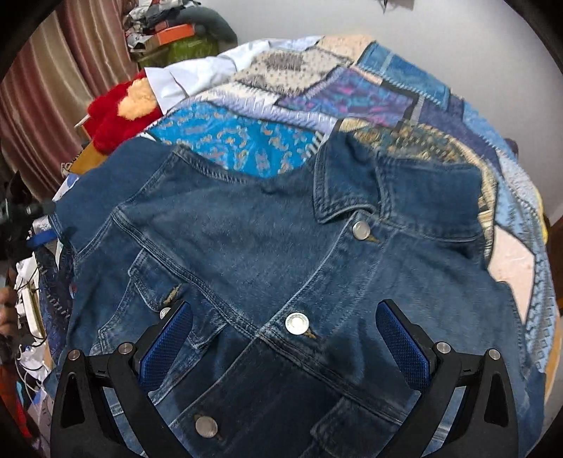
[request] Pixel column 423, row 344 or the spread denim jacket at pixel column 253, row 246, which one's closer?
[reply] pixel column 423, row 344
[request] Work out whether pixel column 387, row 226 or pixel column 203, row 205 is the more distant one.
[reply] pixel column 203, row 205
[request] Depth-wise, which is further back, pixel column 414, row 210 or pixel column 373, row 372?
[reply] pixel column 414, row 210
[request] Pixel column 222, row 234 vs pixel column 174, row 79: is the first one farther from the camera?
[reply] no
